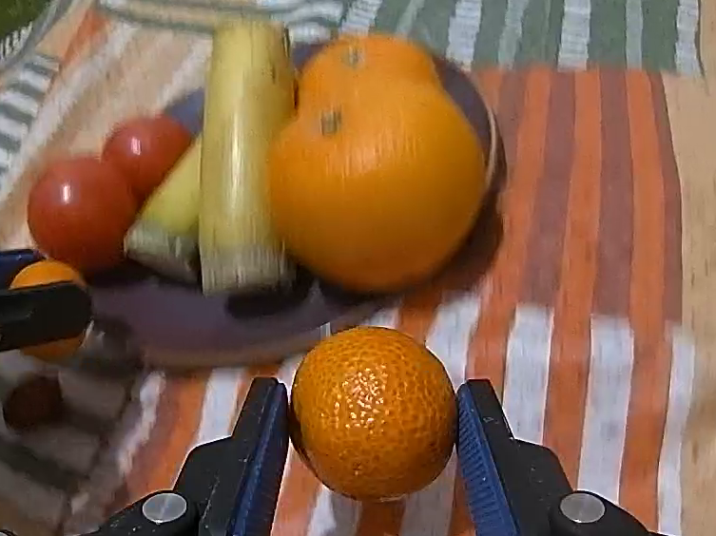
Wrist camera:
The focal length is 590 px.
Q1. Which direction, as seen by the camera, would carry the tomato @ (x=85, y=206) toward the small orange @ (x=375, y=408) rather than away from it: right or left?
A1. right

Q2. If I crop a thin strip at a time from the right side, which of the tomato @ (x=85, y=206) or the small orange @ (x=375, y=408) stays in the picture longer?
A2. the tomato

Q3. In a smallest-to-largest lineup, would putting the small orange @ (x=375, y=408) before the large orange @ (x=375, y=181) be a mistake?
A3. no

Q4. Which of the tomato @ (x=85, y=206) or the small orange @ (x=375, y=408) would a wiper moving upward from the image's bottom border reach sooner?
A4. the small orange

